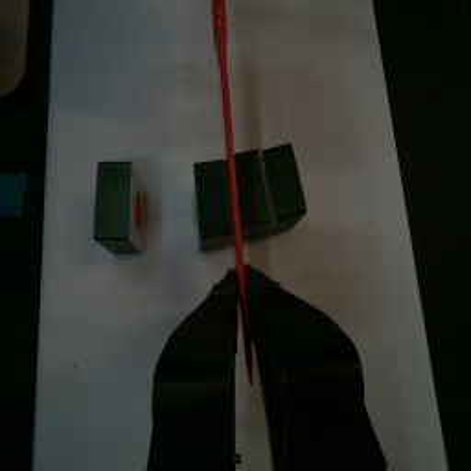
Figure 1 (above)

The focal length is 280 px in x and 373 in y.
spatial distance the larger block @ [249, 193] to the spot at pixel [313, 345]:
8.6 cm
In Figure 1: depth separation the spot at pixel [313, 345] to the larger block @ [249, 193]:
7.5 cm
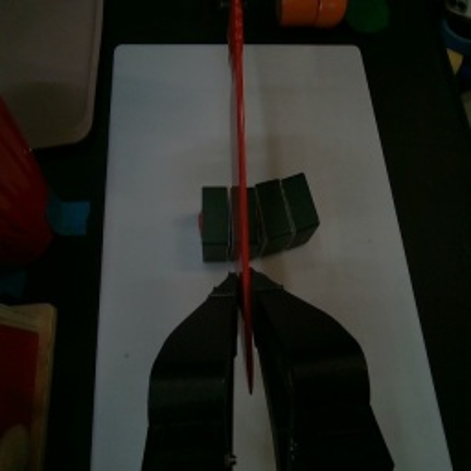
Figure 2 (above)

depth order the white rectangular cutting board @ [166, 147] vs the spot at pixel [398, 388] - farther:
the white rectangular cutting board @ [166, 147]
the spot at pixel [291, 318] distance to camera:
9.0 cm
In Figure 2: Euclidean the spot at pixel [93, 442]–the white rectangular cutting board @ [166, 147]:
17.2 cm
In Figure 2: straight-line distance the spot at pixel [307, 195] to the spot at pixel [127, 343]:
14.9 cm
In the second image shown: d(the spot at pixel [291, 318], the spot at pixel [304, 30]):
27.5 cm
